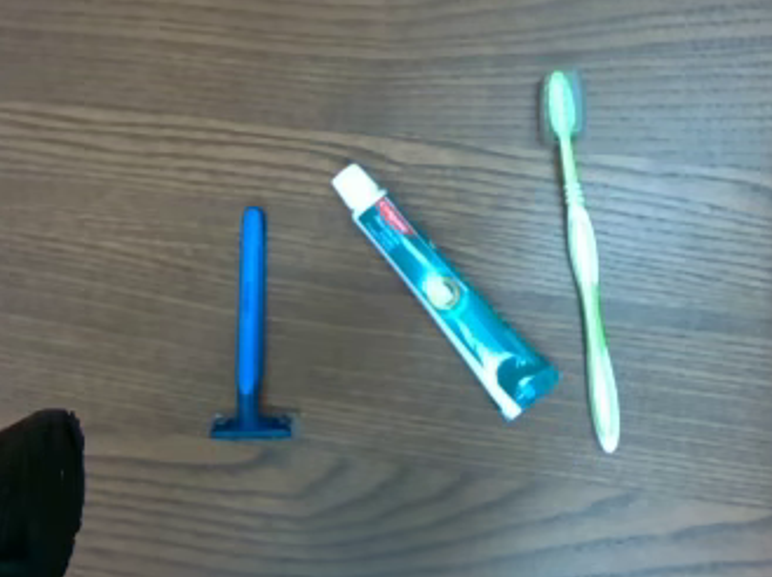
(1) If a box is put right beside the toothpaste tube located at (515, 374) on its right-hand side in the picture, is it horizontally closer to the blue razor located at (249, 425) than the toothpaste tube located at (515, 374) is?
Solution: No.
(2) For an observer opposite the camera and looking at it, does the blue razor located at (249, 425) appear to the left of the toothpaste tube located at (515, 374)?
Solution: No.
